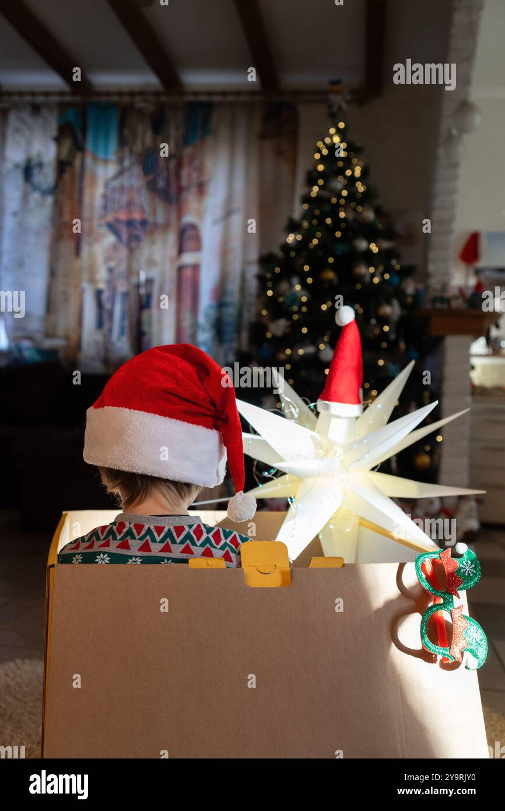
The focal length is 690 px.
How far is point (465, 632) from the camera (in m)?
0.611
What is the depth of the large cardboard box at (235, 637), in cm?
60.0
